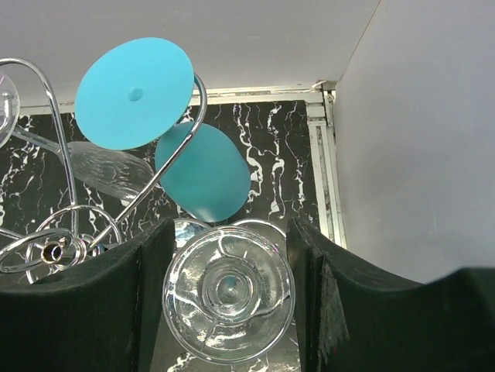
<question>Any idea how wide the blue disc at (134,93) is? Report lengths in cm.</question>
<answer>About 7.5 cm</answer>
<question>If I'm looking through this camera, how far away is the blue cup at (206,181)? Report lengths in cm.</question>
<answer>About 25.1 cm</answer>
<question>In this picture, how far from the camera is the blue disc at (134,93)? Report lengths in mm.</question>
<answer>About 177 mm</answer>
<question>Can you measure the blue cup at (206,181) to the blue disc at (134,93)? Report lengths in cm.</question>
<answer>About 9.5 cm</answer>
